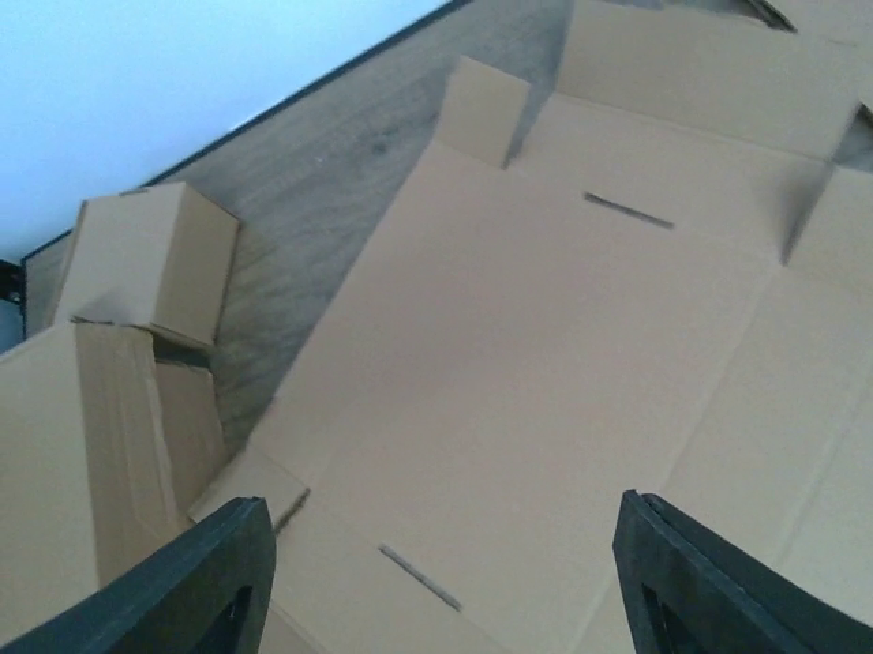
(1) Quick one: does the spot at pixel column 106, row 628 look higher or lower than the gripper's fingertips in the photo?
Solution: Lower.
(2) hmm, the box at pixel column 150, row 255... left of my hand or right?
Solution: Left.
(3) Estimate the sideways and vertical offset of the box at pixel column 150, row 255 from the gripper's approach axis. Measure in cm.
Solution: Left by 20.8 centimetres, down by 3.8 centimetres.
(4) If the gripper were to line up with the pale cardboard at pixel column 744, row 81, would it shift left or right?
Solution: Right.
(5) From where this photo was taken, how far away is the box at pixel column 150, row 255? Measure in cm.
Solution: 37.8 centimetres.
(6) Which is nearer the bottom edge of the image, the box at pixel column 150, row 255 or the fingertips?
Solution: The fingertips.
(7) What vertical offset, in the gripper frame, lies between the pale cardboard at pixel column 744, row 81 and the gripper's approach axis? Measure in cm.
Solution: Up by 7.5 centimetres.
